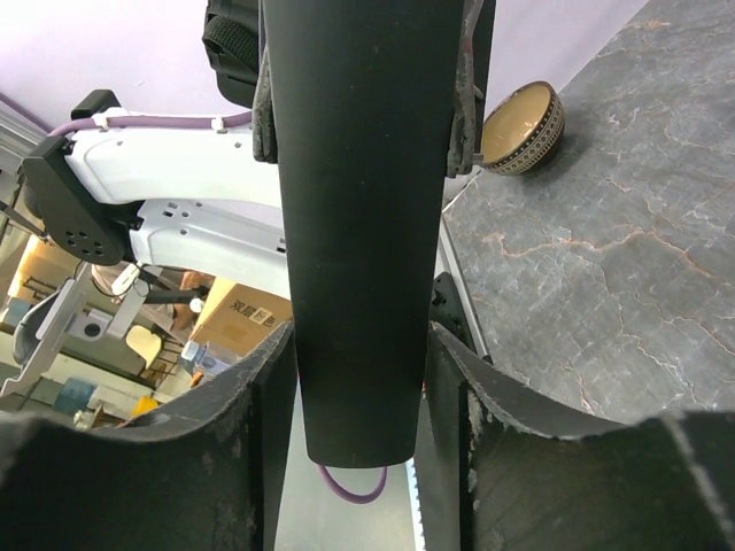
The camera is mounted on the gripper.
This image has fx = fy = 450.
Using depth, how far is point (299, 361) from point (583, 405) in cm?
28 cm.

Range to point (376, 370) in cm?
13 cm.

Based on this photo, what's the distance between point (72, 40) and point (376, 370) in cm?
72 cm.

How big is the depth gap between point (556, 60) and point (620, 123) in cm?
15 cm.

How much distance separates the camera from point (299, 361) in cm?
13 cm.

